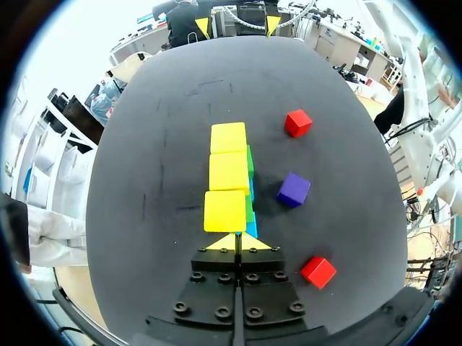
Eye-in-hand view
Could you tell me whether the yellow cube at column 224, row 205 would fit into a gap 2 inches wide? Yes.
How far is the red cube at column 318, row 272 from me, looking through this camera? 5 inches.
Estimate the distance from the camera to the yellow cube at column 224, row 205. 4 inches.
